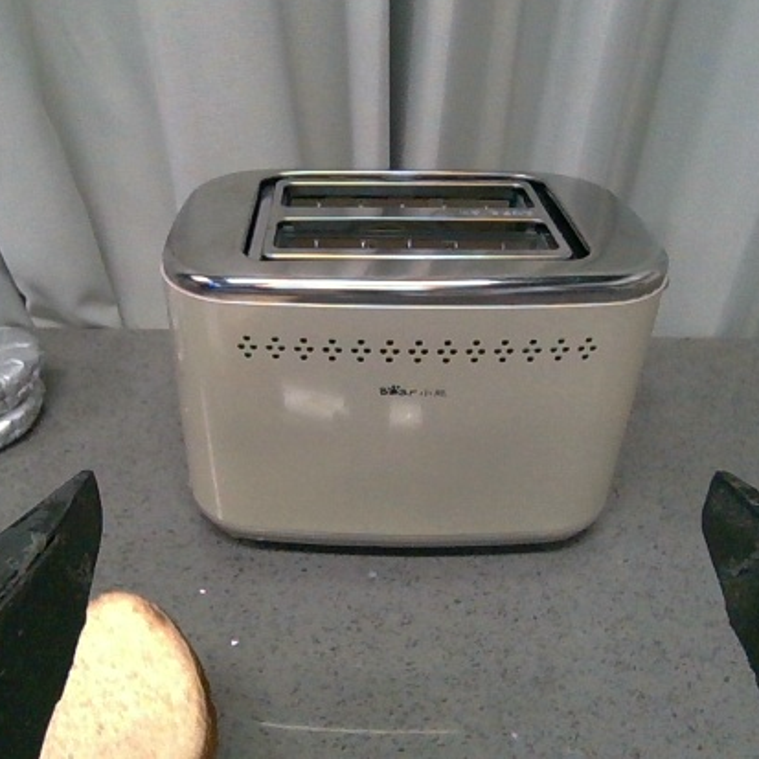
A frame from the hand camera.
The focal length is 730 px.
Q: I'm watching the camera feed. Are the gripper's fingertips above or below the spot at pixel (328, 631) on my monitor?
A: above
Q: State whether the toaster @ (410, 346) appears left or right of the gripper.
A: right
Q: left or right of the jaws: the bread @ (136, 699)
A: left
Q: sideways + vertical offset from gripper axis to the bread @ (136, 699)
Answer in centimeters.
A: left by 8.2; down by 19.6
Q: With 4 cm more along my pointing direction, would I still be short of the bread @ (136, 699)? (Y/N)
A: Y
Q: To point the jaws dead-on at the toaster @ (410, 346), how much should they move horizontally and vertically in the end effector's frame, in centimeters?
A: right by 3.0; down by 10.9
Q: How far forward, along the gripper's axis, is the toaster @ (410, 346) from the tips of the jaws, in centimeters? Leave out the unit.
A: 21.5
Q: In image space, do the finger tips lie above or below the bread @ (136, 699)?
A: above
